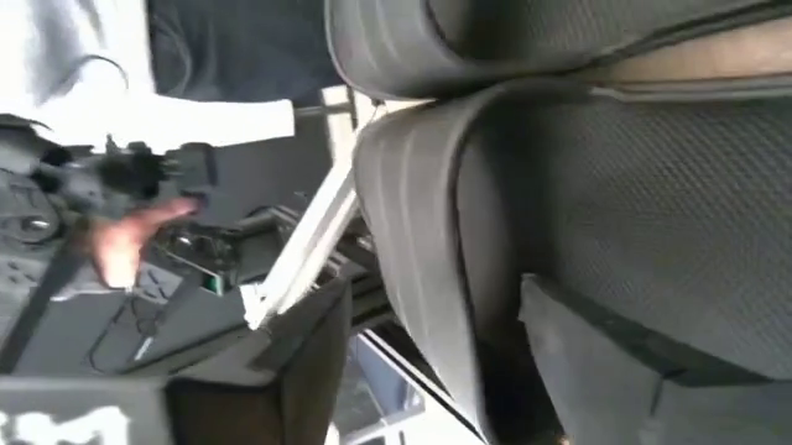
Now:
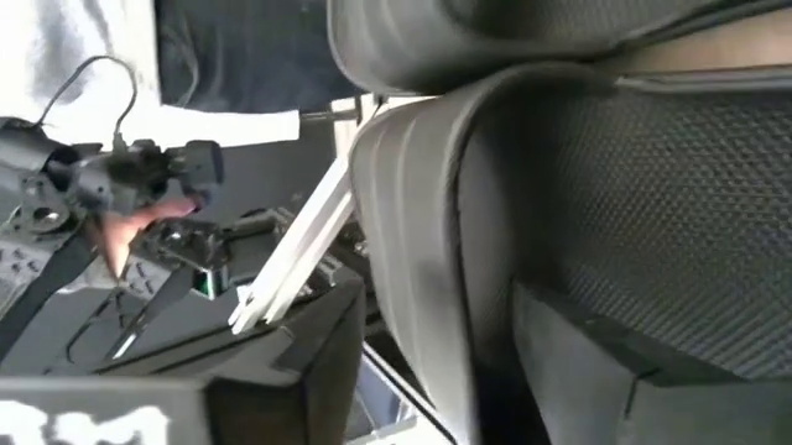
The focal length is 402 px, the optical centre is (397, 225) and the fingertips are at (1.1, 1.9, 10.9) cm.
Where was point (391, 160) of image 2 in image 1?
[394, 169]
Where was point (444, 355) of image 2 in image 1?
[450, 342]
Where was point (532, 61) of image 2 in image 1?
[516, 77]
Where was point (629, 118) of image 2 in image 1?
[608, 122]
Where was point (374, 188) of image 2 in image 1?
[380, 196]
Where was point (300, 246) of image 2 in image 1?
[309, 244]
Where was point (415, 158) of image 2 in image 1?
[416, 168]
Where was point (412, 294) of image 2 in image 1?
[420, 287]
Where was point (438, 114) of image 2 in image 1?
[435, 127]
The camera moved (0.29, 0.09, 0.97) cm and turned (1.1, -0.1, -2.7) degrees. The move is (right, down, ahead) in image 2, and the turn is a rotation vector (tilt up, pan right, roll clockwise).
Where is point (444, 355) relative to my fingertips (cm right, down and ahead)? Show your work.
Match in image 1: (450, 342)
Lens distortion: small
With the camera's turn undone = (450, 342) rotated by (-1.1, 0.1, 2.7) degrees = (445, 353)
Disparity in y = 353 - 355 = -2 px, too small to triangulate
Depth by eye ≈ 9.7 cm
Right of the camera = (x - centre x) · depth / focal length = (444 - 397) · 9.7 / 402 = 1.1 cm
Down from the camera = (y - centre y) · depth / focal length = (355 - 225) · 9.7 / 402 = 3.1 cm
From the fingertips = (right, down, depth) - fingertips = (1.1, 3.1, 9.7) - (1.1, 1.9, 10.9) = (0.0, 1.2, -1.2) cm
If I closed now, would that point be between the fingertips? yes
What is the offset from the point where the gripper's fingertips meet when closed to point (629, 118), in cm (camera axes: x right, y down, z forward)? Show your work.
Match in image 1: (608, 122)
Lens distortion: small, but the shift is too small to rely on once the turn is undone
Depth by eye ≈ 9.8 cm
Right of the camera = (x - centre x) · depth / focal length = (629 - 397) · 9.8 / 402 = 5.7 cm
Down from the camera = (y - centre y) · depth / focal length = (118 - 225) · 9.8 / 402 = -2.6 cm
From the fingertips = (right, down, depth) - fingertips = (5.7, -2.6, 9.8) - (1.1, 1.9, 10.9) = (4.6, -4.5, -1.1) cm
If I closed now, would that point be between the fingertips? no
